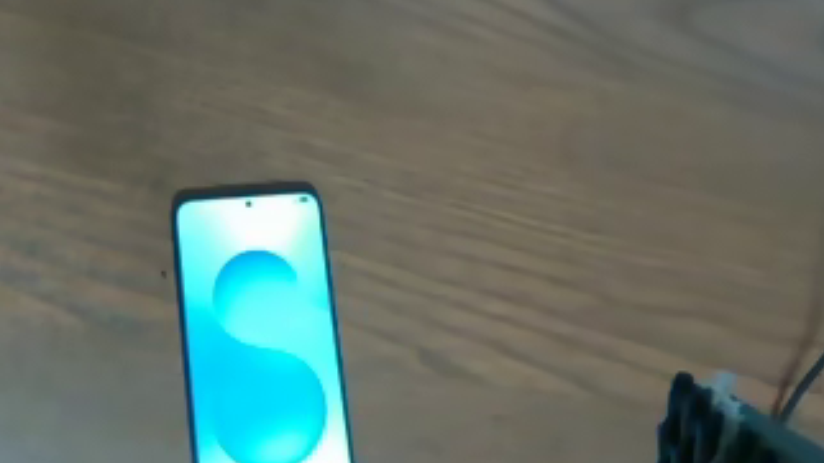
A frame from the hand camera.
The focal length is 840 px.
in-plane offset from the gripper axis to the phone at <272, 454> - left by 1.0 centimeters, then down by 22.6 centimeters
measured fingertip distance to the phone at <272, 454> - 30.8 centimeters
